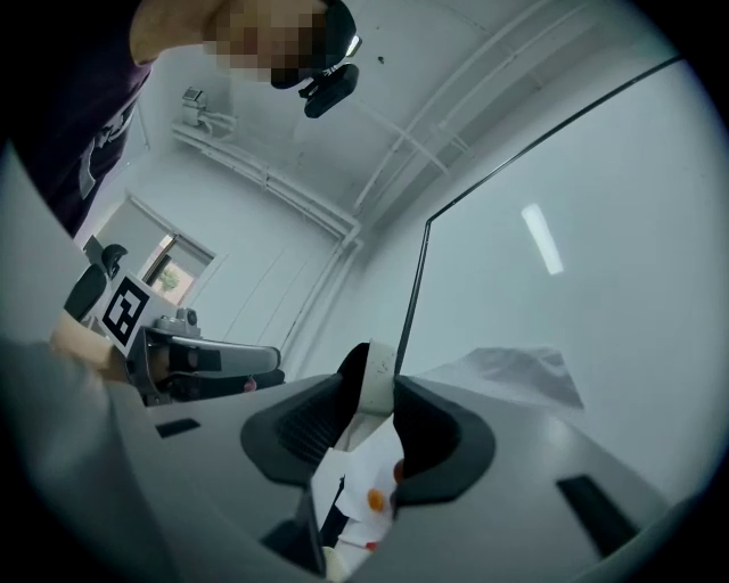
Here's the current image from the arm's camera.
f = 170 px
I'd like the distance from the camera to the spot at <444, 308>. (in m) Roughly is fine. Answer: ~0.24 m
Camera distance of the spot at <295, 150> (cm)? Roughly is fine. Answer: ~207 cm
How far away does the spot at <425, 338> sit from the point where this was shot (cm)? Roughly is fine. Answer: ~25 cm
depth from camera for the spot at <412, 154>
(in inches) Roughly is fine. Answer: ~61 in
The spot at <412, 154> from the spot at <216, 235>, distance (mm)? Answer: ~2420 mm
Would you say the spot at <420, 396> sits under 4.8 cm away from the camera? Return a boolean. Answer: False
